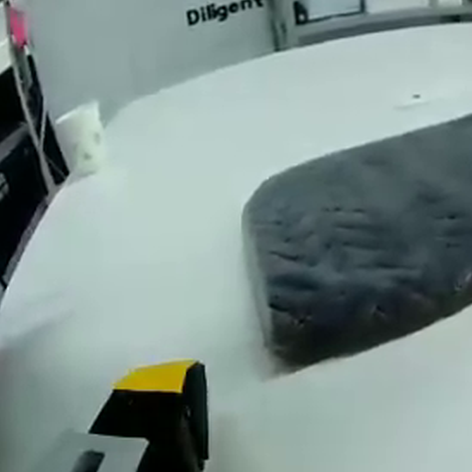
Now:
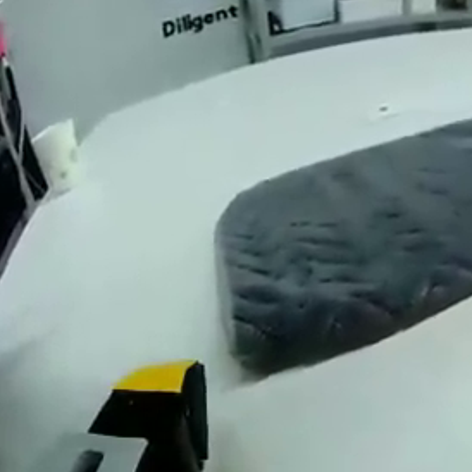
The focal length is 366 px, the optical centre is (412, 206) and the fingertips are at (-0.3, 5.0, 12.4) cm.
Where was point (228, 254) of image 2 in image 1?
[258, 239]
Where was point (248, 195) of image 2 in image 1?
[277, 181]
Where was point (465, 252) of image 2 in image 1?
out of view
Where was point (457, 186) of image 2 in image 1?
out of view
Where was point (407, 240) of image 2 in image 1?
[446, 226]
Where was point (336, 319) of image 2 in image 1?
[379, 307]
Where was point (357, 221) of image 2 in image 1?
[393, 207]
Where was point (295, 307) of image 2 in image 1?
[335, 294]
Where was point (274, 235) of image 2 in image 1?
[306, 220]
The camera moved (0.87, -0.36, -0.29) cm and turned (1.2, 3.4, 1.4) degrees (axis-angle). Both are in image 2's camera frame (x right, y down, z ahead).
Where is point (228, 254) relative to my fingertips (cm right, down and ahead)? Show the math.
In image 1: (258, 239)
Lens distortion: too large to triangulate
Estimated depth ≈ 19.7 cm
Right of the camera ≈ -11.0 cm
Down from the camera ≈ 2.9 cm
Offset = (right, down, depth) - fingertips = (-11.0, 2.9, 19.7) - (-0.3, 5.0, 12.4) = (-10.7, -2.1, 7.3) cm
Is that point where the fingertips would close? no
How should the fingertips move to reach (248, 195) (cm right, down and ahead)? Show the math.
In image 1: (277, 181)
Lens distortion: too large to triangulate
Estimated depth ≈ 25.3 cm
Right of the camera ≈ -12.2 cm
Down from the camera ≈ -0.8 cm
Offset = (right, down, depth) - fingertips = (-12.2, -0.8, 25.3) - (-0.3, 5.0, 12.4) = (-11.9, -5.8, 12.9) cm
Is that point where the fingertips would close? no
